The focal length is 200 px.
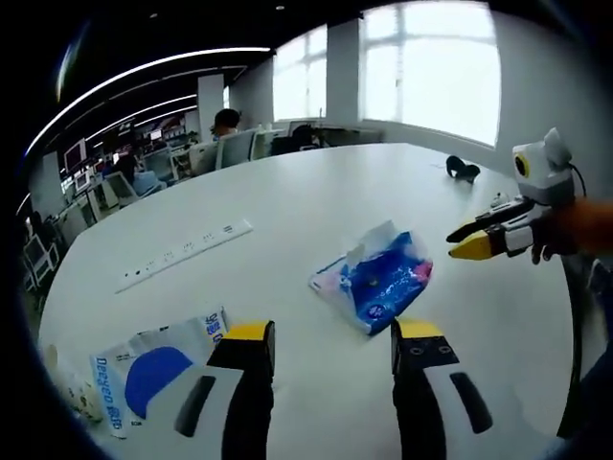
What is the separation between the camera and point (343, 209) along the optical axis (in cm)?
40.9

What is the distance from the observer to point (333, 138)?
2.341 metres

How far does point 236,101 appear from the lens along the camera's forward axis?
4684 millimetres

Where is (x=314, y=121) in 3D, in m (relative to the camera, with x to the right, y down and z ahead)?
(-0.174, -1.715, 2.674)

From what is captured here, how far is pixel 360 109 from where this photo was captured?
7.366 ft

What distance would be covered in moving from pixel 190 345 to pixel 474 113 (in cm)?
233.1

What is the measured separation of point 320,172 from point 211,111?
5.353 m

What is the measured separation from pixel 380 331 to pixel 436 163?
0.985 m

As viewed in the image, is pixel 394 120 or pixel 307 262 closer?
pixel 307 262

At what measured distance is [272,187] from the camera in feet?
1.728

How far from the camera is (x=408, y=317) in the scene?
7.69 inches

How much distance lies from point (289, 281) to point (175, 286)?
0.170 m

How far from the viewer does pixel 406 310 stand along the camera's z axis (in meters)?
0.203

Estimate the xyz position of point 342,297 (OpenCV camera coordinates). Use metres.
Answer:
(0.016, 0.059, 0.191)

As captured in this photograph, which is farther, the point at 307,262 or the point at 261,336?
the point at 307,262

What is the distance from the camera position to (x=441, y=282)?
23.6 centimetres

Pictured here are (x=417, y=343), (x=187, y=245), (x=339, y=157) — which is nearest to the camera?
(x=417, y=343)
